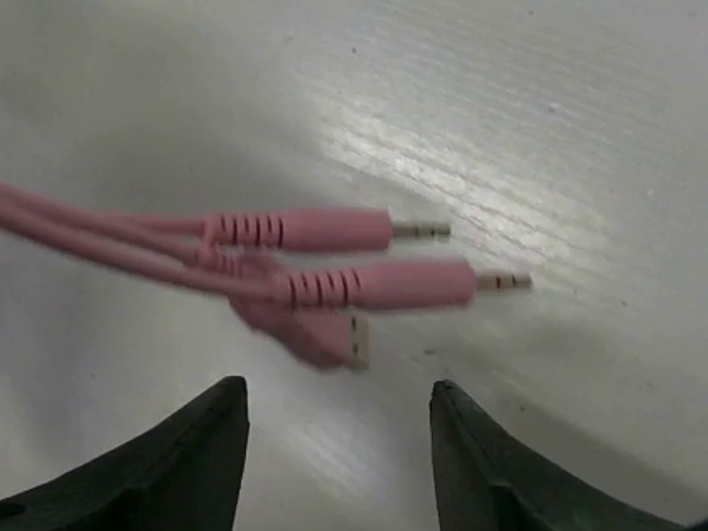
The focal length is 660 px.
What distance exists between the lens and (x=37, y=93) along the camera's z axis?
257 mm

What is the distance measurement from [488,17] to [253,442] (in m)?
0.14

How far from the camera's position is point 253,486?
0.668 feet

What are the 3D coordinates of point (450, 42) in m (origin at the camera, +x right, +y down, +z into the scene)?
(0.027, -0.063, 0.190)

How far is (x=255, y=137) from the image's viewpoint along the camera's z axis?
0.21 meters

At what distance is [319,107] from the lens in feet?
0.68

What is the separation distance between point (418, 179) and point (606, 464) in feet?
0.30

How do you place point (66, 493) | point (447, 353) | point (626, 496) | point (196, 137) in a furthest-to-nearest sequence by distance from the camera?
point (196, 137) > point (447, 353) > point (626, 496) > point (66, 493)

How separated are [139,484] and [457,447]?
4.9 cm

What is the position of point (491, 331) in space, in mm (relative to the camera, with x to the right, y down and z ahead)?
(37, 18, 178)

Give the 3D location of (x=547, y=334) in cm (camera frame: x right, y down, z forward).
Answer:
(5.0, 1.8, 17.2)

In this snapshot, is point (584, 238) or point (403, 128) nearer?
point (584, 238)

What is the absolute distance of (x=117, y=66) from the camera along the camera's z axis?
0.792ft

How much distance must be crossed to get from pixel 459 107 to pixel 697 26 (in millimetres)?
61

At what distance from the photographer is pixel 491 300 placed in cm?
17.9

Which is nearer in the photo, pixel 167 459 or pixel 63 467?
pixel 167 459

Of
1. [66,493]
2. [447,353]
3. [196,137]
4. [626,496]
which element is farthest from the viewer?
[196,137]

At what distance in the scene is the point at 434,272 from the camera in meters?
0.15

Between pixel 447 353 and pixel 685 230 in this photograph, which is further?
pixel 447 353

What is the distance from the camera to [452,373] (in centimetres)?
18.1

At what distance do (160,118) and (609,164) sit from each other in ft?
0.48

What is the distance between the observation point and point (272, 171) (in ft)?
0.69

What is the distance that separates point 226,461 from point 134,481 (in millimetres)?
40
